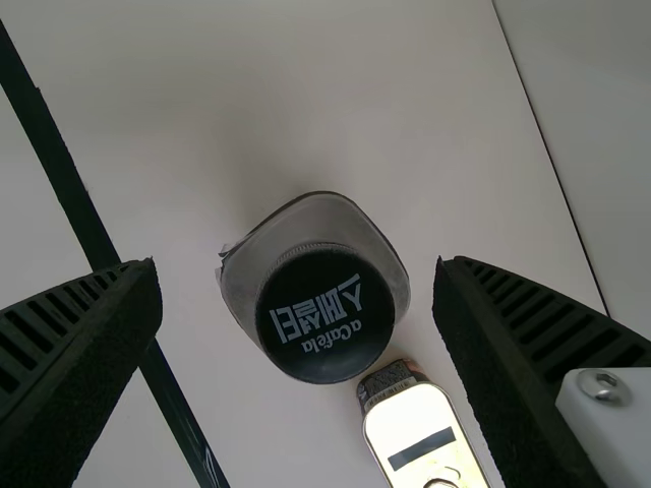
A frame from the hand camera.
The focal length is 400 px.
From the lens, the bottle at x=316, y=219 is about 0.130 m away.
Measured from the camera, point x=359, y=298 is 0.110 m away.
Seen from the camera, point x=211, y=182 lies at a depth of 0.265 m.
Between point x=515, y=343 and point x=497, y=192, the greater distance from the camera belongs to point x=497, y=192.
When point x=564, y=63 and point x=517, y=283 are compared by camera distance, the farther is point x=564, y=63.
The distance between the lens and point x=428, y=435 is 0.240 m.
